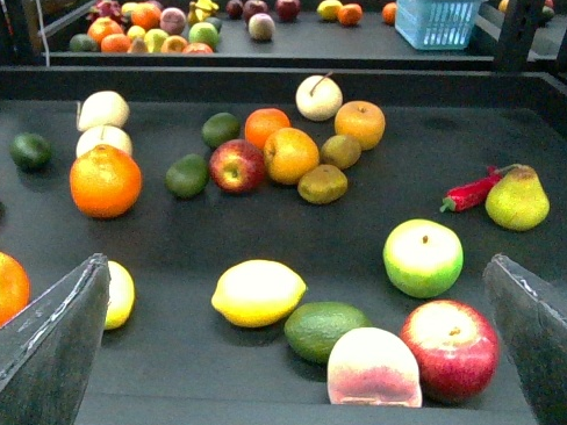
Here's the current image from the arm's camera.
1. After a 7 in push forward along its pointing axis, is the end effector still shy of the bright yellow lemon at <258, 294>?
Yes.
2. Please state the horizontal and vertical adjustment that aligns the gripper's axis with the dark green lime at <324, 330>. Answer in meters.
Right 0.057 m; down 0.284 m.
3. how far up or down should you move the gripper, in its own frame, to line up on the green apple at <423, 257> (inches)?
Down 10.5 in.
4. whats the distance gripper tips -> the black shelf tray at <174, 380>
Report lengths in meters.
Roughly 0.407 m.
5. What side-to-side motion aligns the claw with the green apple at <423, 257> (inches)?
Right 6.9 in.
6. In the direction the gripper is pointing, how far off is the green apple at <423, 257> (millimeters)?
Roughly 314 mm.
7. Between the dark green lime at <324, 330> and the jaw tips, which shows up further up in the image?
The jaw tips.
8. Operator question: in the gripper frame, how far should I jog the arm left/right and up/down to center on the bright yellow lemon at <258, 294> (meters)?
Left 0.006 m; down 0.287 m.
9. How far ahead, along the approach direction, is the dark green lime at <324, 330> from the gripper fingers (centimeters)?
Roughly 22.8 cm.
